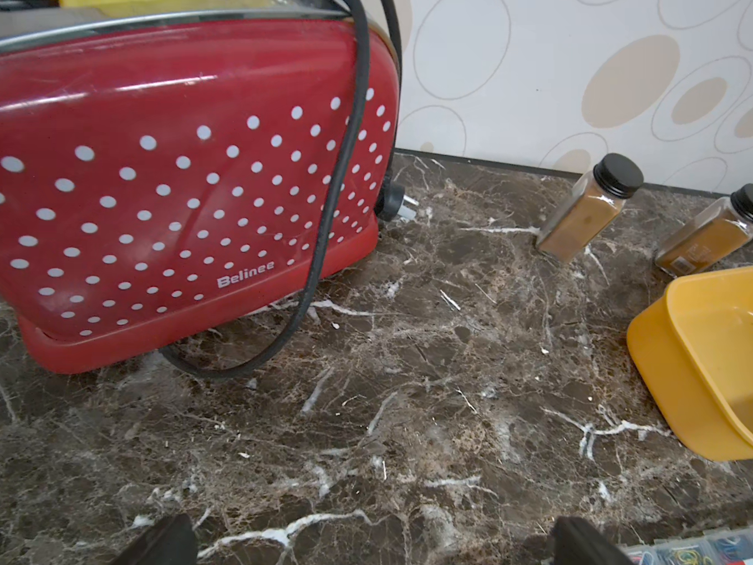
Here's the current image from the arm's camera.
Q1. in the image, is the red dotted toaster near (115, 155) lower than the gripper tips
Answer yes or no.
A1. No.

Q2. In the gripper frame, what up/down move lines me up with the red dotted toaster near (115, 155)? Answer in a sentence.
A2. In the gripper frame, the vertical correction needed to align with the red dotted toaster near (115, 155) is 0.076 metres up.

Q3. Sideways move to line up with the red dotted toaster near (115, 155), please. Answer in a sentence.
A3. The sideways correction needed to align the end effector with the red dotted toaster near (115, 155) is 0.108 metres left.

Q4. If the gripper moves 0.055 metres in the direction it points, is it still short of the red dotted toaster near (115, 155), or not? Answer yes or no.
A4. yes

